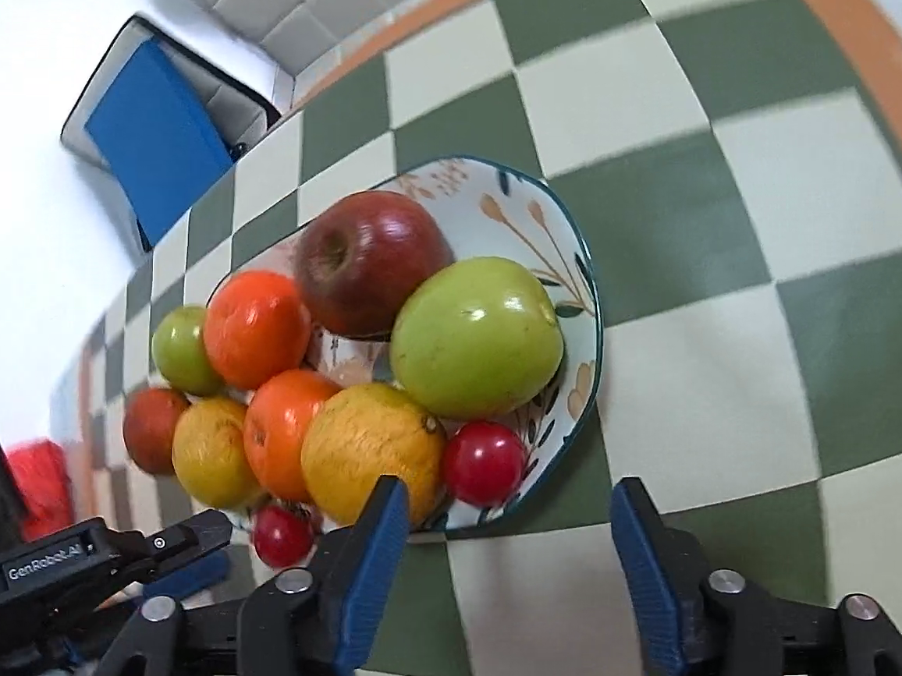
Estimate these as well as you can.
Q1. how wide the green apple seen at (474, 343) is? Answer in a sentence.
A1. The real width of the green apple seen at (474, 343) is roughly 2.2 inches.

Q2. Let me know the depth of the green apple seen at (474, 343). Answer in a sentence.
A2. The green apple seen at (474, 343) lies at roughly 5.8 inches from the camera.

Q3. How far away does the flowered plate seen at (487, 209) sit from the point where this was shot? Answer in a sentence.
A3. The z-distance from the camera to the flowered plate seen at (487, 209) is 7.8 inches.

